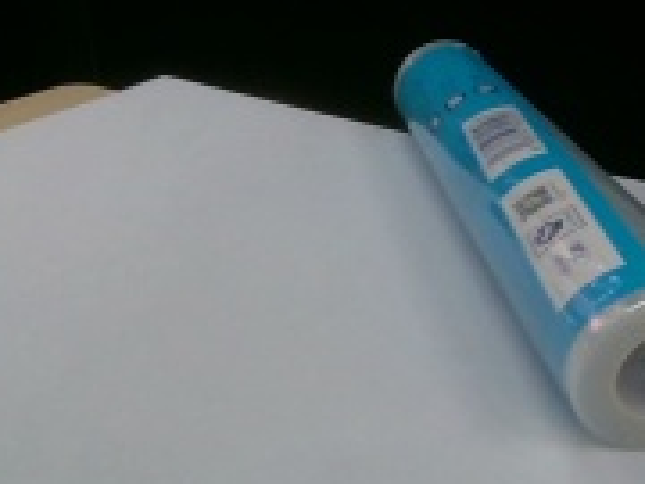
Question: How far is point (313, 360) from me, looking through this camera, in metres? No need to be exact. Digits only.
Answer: 0.28

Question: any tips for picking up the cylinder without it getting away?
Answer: grip it across its middle so it doesn't roll

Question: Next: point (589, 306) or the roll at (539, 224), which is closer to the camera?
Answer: point (589, 306)

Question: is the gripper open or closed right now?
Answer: can't tell, no gripper is visible

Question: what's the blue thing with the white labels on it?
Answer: it looks like a roll of clear plastic wrap or film with a blue label around it.

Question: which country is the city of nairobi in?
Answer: kenya

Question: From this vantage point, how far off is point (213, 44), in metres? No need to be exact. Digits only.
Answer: 1.01

